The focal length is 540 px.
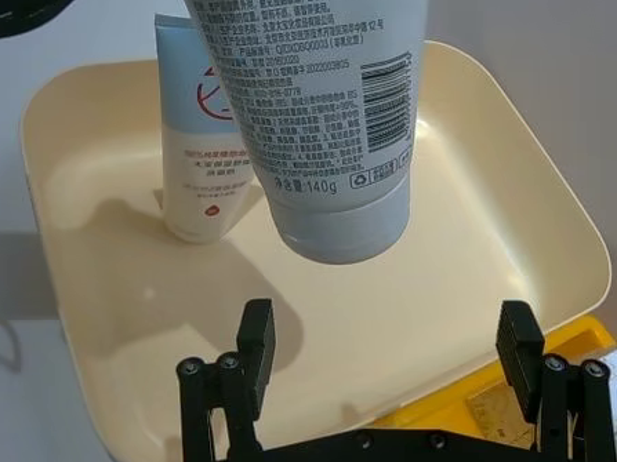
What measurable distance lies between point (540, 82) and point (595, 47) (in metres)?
0.052

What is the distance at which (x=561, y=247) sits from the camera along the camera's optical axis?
0.405 m

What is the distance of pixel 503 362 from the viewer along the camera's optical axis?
0.161 meters

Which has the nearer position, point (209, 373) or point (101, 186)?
point (209, 373)

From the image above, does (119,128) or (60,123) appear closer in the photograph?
(60,123)

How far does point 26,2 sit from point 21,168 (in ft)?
0.990

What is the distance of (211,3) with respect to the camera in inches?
4.56

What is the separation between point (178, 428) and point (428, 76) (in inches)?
13.19

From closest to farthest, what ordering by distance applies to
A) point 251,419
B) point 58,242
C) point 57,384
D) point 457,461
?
point 457,461, point 251,419, point 57,384, point 58,242

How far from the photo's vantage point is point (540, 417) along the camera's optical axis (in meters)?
0.136

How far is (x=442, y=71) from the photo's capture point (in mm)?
453

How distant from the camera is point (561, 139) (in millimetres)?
391

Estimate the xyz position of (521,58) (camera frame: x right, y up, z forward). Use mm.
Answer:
(166, 135, 406)

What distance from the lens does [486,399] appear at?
0.345 m

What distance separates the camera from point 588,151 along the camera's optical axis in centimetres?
37.2

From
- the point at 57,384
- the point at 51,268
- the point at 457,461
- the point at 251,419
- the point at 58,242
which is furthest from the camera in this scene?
the point at 58,242

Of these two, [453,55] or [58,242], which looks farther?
[453,55]

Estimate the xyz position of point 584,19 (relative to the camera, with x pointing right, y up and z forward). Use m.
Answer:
(0.190, 0.145, 0.351)

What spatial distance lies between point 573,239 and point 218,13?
1.176 feet

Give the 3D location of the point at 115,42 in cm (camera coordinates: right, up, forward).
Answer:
(-15.1, 14.9, 43.1)

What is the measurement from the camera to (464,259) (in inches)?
16.98

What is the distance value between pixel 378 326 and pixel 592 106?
0.709 ft

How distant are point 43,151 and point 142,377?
15.2 cm
